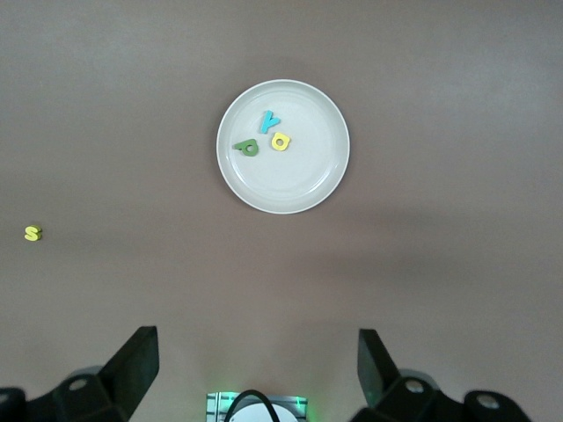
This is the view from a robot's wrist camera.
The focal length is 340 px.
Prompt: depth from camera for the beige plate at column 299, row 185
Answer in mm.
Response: Looks like 542mm.

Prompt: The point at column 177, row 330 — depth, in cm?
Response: Roughly 61.0cm from the viewpoint.

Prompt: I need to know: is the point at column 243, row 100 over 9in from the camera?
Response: yes

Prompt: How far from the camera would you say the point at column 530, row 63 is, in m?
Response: Maybe 0.509m.

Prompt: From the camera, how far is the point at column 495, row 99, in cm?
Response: The depth is 52.1cm.

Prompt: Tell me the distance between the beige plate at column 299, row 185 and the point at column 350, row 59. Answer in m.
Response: Around 0.201m.

